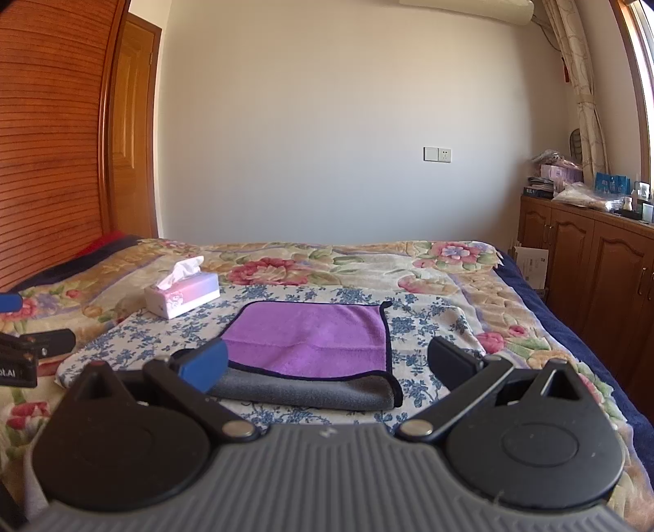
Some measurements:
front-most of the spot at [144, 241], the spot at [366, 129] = The spot at [144, 241]
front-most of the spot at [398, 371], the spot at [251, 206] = The spot at [398, 371]
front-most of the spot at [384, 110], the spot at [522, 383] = The spot at [522, 383]
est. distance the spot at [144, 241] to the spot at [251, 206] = 0.84 m
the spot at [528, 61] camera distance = 1.21 m
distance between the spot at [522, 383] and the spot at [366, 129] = 1.65 m
